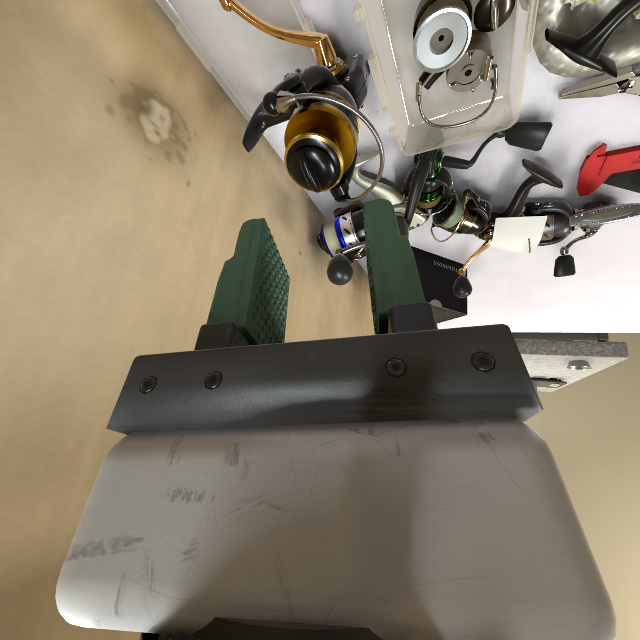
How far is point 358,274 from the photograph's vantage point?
19.88 inches

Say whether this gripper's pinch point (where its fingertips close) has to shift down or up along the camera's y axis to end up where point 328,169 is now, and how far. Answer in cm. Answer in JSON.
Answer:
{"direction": "up", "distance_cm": 5.1}

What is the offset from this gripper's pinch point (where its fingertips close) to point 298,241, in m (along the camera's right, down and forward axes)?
(-0.026, -0.059, 0.209)

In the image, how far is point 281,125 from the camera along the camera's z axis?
269 mm

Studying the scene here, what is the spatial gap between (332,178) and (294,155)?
2.4 cm

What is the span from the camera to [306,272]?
351 mm

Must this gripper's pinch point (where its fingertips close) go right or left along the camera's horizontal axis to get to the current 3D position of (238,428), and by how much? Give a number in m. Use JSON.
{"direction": "left", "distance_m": 0.019}

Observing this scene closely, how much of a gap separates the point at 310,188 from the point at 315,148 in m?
0.024

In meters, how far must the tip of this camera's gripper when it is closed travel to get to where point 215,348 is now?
0.069

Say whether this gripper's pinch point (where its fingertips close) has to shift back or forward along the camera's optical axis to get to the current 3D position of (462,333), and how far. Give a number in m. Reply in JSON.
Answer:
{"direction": "back", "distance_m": 0.063}

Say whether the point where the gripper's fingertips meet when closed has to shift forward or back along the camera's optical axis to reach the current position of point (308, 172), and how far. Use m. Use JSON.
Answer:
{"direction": "forward", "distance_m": 0.032}

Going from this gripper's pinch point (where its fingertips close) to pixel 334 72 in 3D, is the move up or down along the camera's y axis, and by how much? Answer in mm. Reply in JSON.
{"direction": "up", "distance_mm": 127}

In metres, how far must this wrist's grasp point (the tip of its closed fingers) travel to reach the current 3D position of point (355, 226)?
0.224

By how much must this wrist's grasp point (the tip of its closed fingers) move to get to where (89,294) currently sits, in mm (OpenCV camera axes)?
(-124, 19, 27)

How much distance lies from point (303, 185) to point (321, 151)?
2.4 cm

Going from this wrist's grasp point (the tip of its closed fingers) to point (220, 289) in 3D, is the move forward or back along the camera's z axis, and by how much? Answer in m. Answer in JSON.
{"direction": "back", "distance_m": 0.031}

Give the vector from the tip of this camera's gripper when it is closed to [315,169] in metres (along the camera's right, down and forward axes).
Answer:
(-0.003, -0.052, 0.034)

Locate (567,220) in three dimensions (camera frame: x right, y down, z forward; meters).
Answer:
(0.262, -0.105, 0.304)

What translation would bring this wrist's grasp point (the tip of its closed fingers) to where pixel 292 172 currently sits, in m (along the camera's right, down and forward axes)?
(-0.017, -0.053, 0.040)

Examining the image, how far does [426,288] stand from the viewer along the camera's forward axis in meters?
0.424
